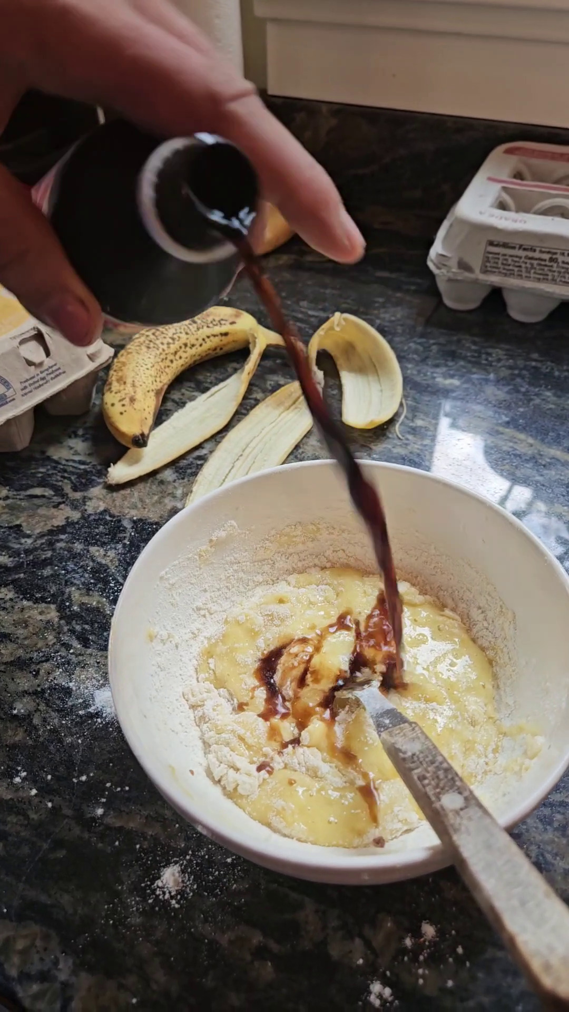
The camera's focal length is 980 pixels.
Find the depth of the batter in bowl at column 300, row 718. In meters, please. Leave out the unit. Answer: 0.49
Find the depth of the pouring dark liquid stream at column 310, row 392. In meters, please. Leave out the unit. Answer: 0.44
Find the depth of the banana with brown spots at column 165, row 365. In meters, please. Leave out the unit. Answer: 0.70
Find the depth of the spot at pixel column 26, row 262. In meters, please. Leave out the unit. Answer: 0.39
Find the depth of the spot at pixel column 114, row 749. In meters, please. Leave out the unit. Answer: 0.49
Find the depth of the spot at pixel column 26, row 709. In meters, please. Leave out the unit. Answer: 0.50
